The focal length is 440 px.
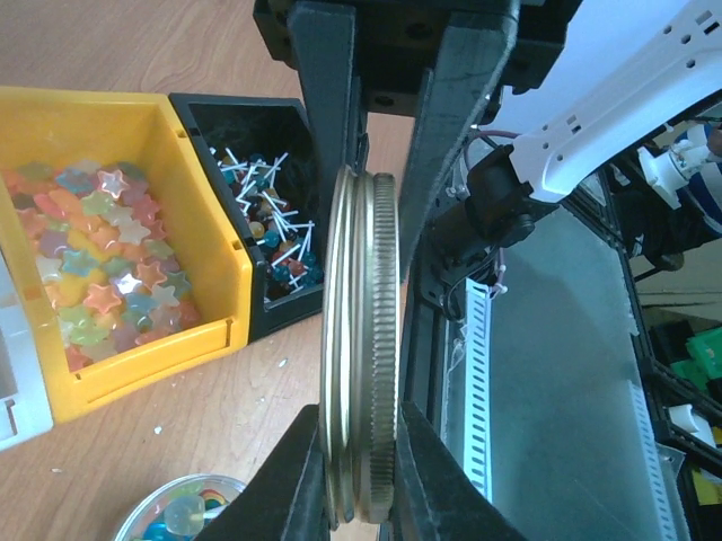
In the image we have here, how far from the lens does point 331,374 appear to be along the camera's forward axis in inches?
2.87

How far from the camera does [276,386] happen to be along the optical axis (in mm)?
346

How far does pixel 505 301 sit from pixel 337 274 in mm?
550

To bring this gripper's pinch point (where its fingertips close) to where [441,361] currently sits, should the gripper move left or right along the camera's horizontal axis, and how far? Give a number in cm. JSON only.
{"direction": "right", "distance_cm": 8.9}

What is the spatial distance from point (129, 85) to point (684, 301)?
2.374 metres

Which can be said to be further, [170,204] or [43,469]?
[170,204]

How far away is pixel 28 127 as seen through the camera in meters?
0.262

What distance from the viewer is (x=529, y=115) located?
725 mm

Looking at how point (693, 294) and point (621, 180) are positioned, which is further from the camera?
point (693, 294)

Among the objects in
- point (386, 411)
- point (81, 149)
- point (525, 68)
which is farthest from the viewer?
point (81, 149)

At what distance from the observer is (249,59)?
1.629ft

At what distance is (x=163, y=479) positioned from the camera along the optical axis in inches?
10.78

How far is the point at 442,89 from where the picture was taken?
11.9 cm

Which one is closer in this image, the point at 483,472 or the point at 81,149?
the point at 81,149

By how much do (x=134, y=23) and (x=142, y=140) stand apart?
0.187 metres

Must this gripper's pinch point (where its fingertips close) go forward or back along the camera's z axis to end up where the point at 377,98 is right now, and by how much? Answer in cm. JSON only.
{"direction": "forward", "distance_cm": 5.2}

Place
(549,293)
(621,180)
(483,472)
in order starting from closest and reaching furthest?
(483,472), (549,293), (621,180)

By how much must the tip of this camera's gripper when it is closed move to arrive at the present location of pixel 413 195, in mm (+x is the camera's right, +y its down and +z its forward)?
(16, -57, 33)

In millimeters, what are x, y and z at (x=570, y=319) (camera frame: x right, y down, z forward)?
(328, 72, 675)

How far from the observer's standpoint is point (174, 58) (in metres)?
0.430

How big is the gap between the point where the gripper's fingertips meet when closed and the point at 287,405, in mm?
264

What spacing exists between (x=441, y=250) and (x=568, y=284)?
320 millimetres

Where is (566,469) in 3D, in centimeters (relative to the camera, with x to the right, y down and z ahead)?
(24.7, 23.1, 51.3)

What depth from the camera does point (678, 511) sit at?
0.620 metres

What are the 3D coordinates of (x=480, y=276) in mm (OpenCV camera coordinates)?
(160, 5, 574)

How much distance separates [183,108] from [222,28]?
24.5cm
